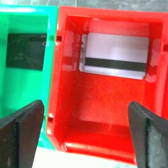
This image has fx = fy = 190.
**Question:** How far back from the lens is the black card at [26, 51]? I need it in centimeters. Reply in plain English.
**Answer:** Along the camera's viewing axis, the black card at [26, 51] is 29.2 centimeters out.

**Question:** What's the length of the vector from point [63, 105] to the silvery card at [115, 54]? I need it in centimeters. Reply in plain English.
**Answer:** From point [63, 105] to the silvery card at [115, 54] it is 10.3 centimeters.

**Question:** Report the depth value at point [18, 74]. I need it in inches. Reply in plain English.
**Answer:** In this image, the depth of point [18, 74] is roughly 11.8 inches.

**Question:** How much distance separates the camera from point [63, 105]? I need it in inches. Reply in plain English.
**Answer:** Point [63, 105] has a depth from the camera of 8.9 inches.

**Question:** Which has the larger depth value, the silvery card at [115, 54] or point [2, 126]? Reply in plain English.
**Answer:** Of the pair the silvery card at [115, 54] and point [2, 126], the one farther out is the silvery card at [115, 54].

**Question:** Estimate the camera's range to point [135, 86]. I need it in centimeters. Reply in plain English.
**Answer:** From where the picture was taken, point [135, 86] is about 26.2 centimeters away.

